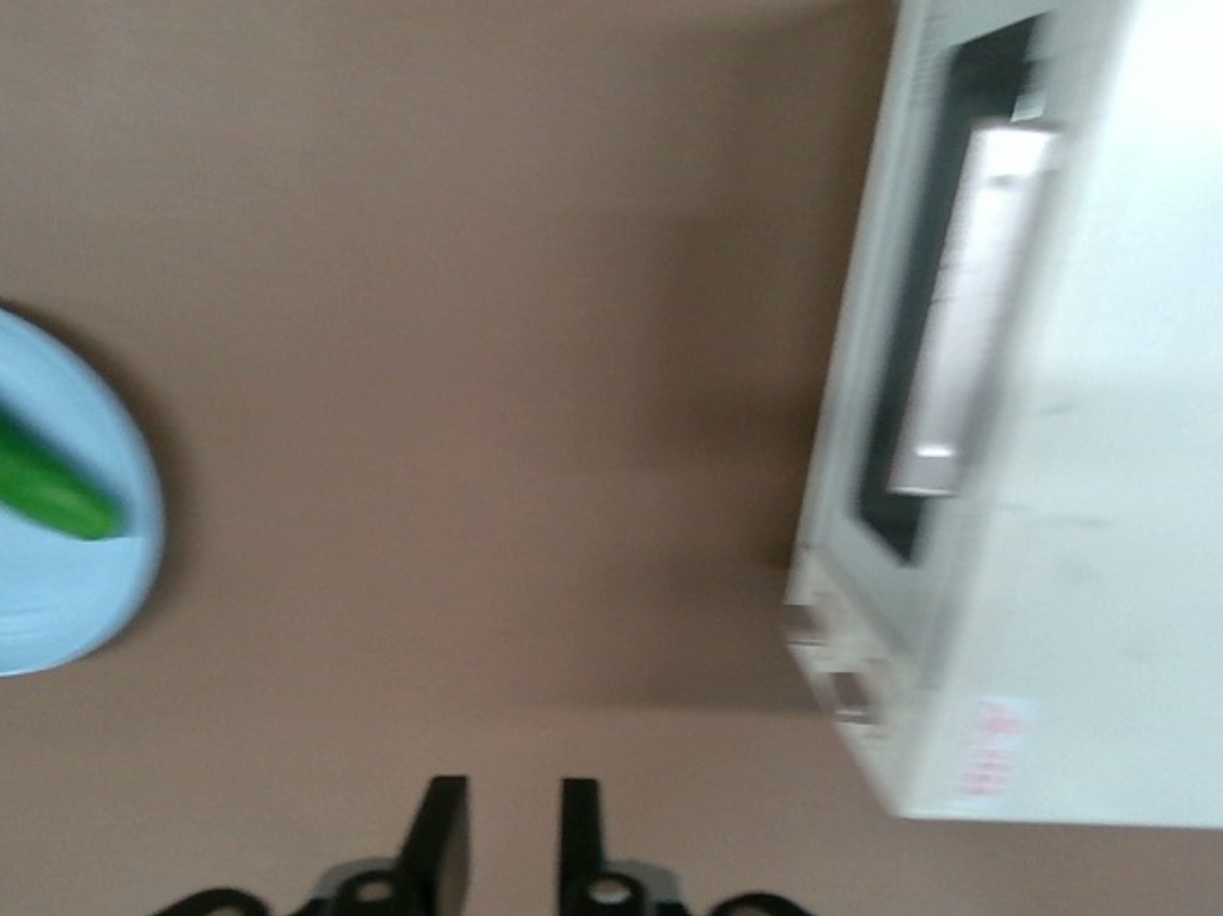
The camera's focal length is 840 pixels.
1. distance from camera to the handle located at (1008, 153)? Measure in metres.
0.285 m
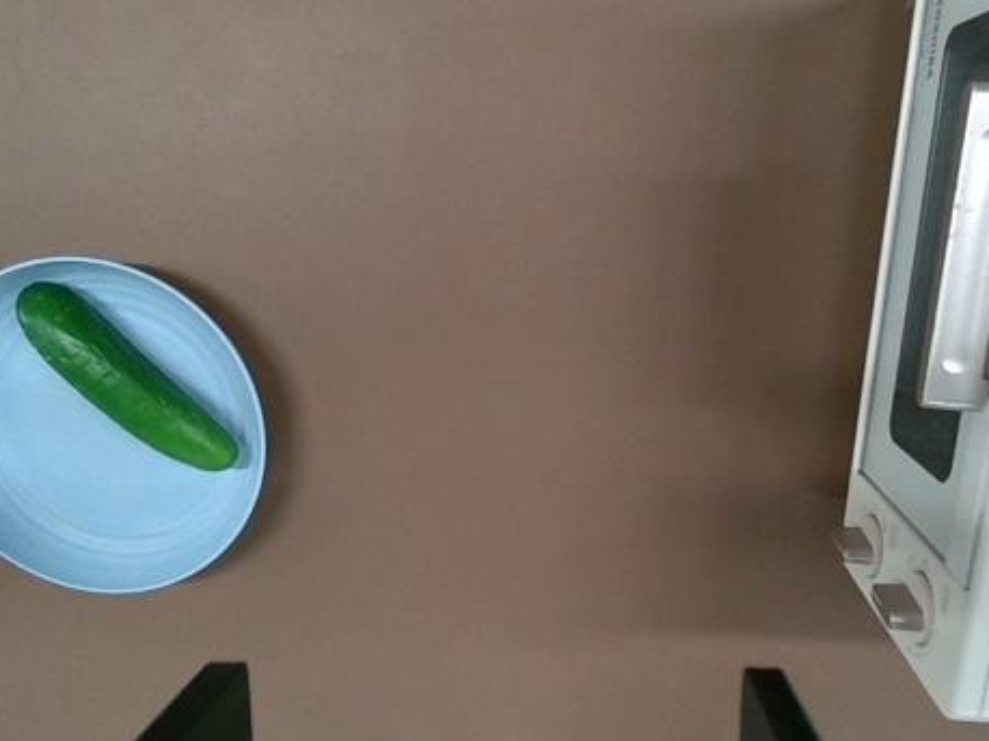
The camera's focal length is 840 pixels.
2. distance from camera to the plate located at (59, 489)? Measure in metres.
0.565 m
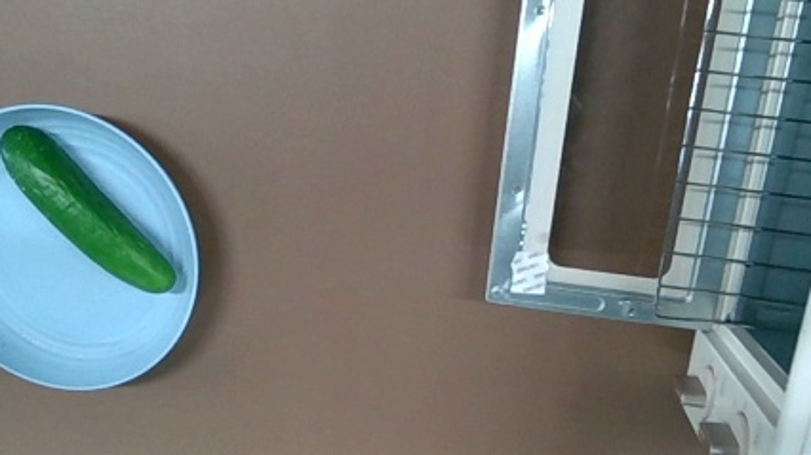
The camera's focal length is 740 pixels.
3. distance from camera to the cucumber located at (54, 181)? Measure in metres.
0.535 m
